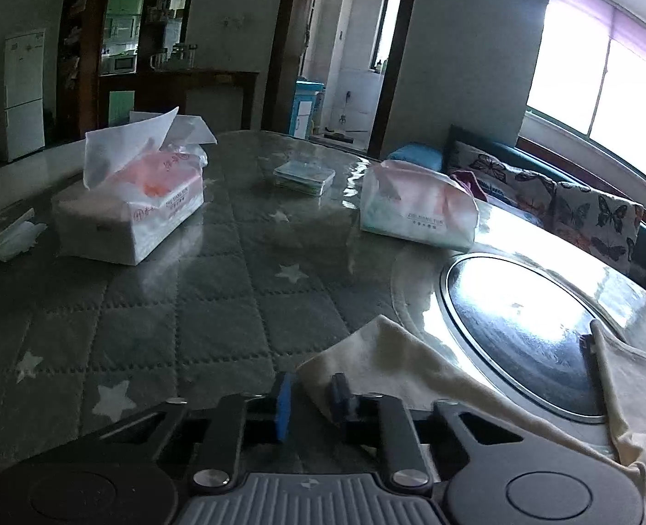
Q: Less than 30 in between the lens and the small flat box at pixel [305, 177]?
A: yes
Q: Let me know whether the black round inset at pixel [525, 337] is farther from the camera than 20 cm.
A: yes
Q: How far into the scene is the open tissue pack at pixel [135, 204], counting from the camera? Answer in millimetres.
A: roughly 201 mm
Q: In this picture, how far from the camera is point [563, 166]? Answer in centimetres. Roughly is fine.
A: roughly 176 cm
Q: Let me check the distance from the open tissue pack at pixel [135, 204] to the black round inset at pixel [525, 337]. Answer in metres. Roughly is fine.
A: roughly 0.32 m
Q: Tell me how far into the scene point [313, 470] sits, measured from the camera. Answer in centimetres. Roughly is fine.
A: roughly 13 cm
